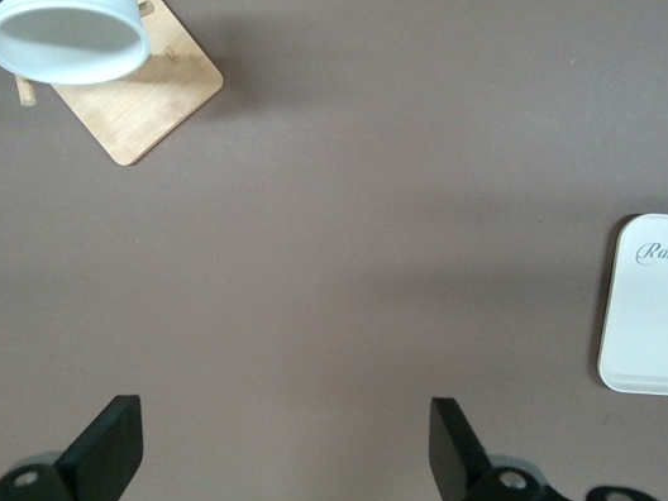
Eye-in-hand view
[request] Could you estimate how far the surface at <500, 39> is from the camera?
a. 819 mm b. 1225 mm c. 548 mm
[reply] c
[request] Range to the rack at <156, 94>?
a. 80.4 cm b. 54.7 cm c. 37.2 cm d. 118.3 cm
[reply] b
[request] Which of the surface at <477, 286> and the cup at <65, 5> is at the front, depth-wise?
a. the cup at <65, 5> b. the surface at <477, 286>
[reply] a
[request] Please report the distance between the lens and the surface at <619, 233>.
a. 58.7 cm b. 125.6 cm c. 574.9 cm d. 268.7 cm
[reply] a
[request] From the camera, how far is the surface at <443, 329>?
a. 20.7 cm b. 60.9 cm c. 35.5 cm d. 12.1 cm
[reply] b
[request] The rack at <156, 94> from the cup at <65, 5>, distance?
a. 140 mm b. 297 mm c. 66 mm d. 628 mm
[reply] b
